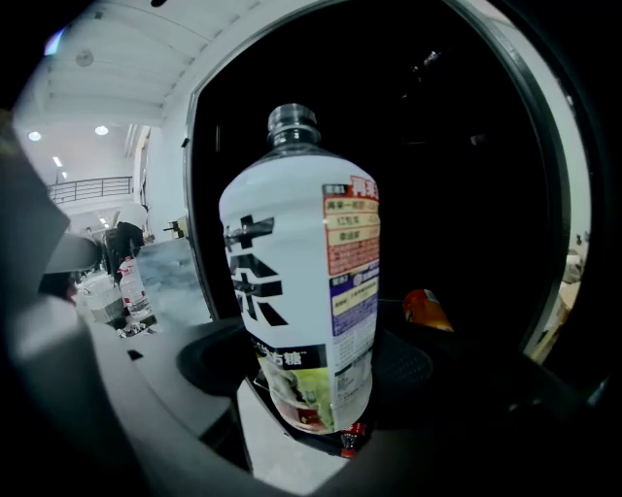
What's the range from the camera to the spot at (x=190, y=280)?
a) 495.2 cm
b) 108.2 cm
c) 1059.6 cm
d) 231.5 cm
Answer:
b) 108.2 cm
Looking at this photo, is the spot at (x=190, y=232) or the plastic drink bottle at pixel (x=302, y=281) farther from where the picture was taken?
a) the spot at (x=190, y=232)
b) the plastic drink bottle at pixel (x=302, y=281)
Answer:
a) the spot at (x=190, y=232)
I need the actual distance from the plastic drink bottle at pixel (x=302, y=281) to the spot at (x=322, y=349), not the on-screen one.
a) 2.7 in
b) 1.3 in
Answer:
b) 1.3 in
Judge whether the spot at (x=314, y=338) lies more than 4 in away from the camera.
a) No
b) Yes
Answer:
a) No
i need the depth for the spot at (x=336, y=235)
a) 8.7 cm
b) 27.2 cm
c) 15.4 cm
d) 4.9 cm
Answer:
d) 4.9 cm
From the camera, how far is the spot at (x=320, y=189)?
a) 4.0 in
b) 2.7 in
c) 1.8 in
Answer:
c) 1.8 in
